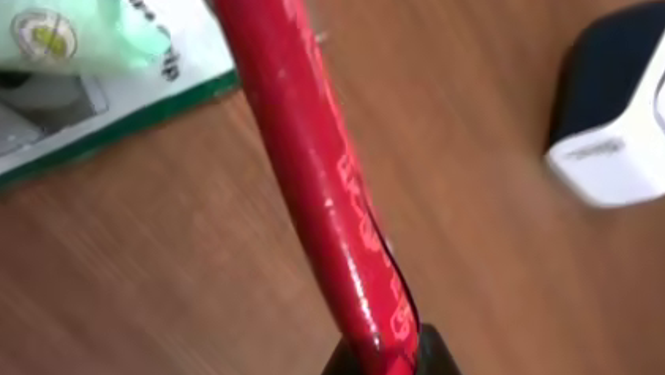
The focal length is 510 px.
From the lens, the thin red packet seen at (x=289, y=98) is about 0.062 m away.
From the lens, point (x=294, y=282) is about 0.194 m away.
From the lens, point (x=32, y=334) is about 0.145 m away.
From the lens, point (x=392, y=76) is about 0.234 m away.
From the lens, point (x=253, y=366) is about 0.182 m away.
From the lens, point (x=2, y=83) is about 0.130 m away.
